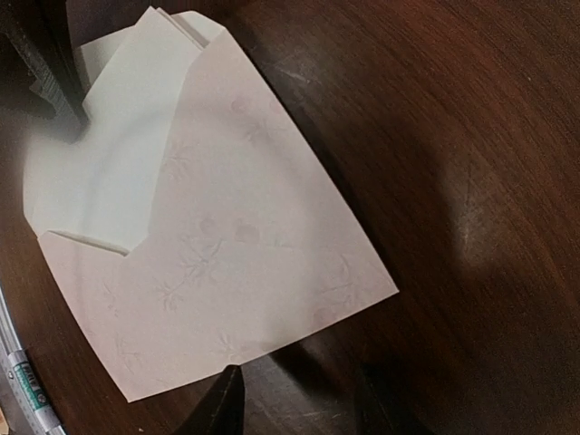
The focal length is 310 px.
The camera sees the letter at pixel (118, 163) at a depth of 11.7 centimeters.
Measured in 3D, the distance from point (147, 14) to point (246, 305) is 12.6 centimeters.
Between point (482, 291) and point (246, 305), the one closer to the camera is point (482, 291).
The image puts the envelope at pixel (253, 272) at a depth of 10.6 centimeters.
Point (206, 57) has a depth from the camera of 11.1 centimeters.
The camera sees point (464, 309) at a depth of 8.2 centimeters.
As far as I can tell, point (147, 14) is 10.0 centimeters from the camera.
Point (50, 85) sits 9.3 centimeters from the camera.
